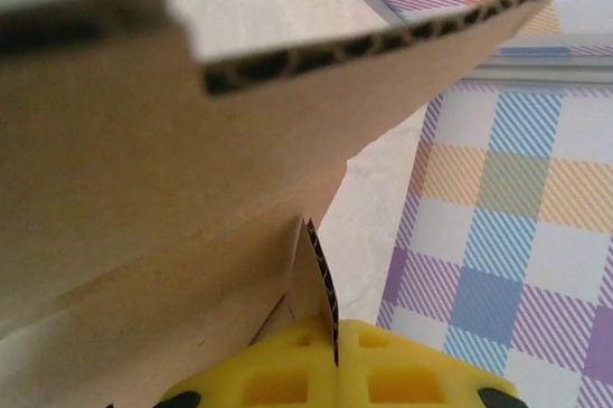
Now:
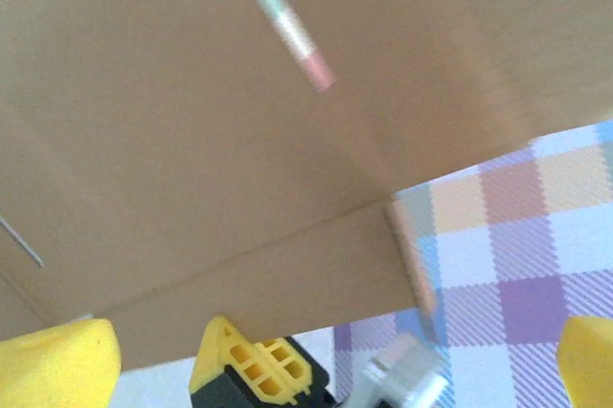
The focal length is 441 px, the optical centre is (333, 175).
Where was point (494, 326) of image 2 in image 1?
[573, 348]
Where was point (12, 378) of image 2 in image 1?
on the gripper
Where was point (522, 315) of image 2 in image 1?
out of view
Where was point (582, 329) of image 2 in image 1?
on the gripper
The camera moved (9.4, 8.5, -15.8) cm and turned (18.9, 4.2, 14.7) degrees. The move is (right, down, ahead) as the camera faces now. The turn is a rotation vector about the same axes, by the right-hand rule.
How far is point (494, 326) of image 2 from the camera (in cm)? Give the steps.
Same point in image 1: (573, 348)
Lens distortion: small
Without the rotation = (573, 348) rotated by (-18.9, -4.2, -14.7) degrees = (632, 454)
Parallax in x = 632 - 494 = 138 px
Pixels from centre = 632 - 333 = 299 px
Depth = (focal length · move right - pixels from centre · move ahead) / parallax = (441 · 9.4 - 299 · (-15.8)) / 138 = (4145.4 - (-4724.2)) / 138 = 8869.6 / 138 = 64.3 cm
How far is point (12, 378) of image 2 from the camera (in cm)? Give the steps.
Same point in image 1: it moves with the camera, so can't triangulate
Depth ≈ 6.7 cm
